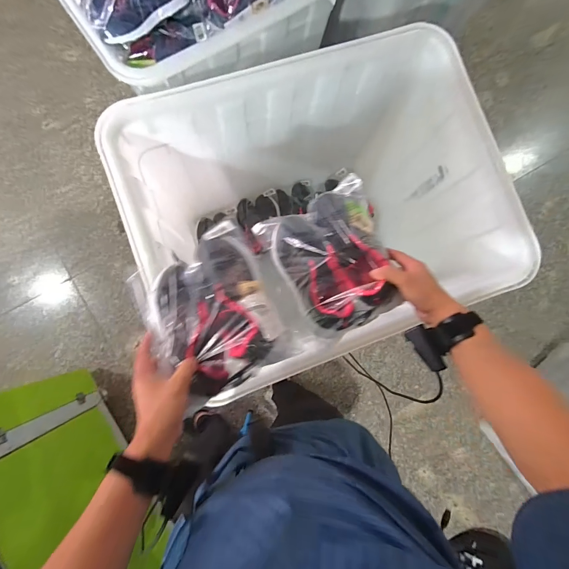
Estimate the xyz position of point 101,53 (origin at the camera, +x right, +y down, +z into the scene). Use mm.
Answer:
(-435, -551, 746)

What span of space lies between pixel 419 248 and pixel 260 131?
701 mm

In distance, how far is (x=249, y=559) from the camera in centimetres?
28.1

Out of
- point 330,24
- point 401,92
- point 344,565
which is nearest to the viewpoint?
point 344,565

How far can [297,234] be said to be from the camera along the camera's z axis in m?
0.589

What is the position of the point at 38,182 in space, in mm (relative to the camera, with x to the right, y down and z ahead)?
(-1065, -443, 1359)

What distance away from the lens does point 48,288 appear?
1.315 metres

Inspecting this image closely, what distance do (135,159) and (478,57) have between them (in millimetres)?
1801

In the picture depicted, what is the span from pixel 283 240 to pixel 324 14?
82.5 centimetres

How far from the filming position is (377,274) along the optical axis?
0.495m

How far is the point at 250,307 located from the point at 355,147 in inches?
39.86

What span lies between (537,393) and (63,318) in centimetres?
153.9

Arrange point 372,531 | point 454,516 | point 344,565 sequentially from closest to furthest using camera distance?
point 344,565 < point 372,531 < point 454,516

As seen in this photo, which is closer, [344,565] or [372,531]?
[344,565]

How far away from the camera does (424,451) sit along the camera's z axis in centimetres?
139.7

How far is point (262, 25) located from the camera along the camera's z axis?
2.727ft

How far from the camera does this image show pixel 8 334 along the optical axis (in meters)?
1.279

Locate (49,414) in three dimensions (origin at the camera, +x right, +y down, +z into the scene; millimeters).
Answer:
(-739, 411, 986)

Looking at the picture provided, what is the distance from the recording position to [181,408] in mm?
428

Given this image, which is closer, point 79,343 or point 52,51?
point 79,343

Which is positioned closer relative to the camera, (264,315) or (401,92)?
(264,315)

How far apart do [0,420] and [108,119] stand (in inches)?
32.21

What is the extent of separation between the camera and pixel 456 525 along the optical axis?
4.605ft
